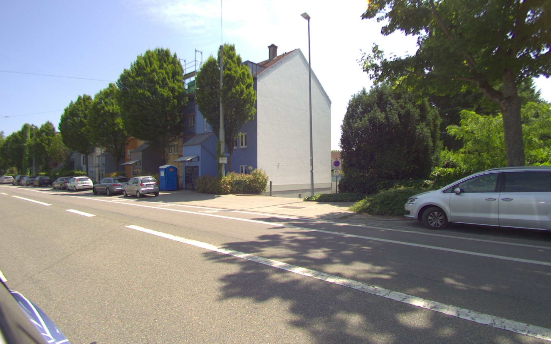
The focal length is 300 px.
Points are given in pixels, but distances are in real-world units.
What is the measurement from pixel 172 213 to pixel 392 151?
1081cm

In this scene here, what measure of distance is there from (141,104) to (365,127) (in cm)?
2010

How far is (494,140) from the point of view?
12834mm

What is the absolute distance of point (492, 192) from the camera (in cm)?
747

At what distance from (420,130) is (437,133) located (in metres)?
2.23

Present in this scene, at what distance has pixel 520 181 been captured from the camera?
7188 mm

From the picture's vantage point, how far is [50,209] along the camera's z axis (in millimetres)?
12724

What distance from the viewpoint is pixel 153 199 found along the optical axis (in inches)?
814

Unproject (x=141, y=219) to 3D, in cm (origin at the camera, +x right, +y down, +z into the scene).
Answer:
(-430, 149, 949)

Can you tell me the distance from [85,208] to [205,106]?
11.2 meters

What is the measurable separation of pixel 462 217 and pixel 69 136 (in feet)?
157

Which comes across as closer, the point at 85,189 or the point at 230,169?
the point at 230,169

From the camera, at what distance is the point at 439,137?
16313 millimetres

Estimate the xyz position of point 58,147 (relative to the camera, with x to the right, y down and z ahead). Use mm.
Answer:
(-34650, -3756, 47052)

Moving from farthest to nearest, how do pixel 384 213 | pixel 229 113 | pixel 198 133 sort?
pixel 198 133, pixel 229 113, pixel 384 213

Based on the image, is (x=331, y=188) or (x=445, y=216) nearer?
(x=445, y=216)

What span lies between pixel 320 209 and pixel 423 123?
6.93 meters

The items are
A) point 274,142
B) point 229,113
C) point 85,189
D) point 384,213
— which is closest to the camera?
point 384,213

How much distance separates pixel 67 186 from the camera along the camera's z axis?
32416mm

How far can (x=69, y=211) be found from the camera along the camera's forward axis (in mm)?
11941

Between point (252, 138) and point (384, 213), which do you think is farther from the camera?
point (252, 138)

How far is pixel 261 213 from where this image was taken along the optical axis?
41.1 feet

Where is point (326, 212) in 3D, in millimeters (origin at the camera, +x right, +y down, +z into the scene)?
(2112, 1604, 12239)
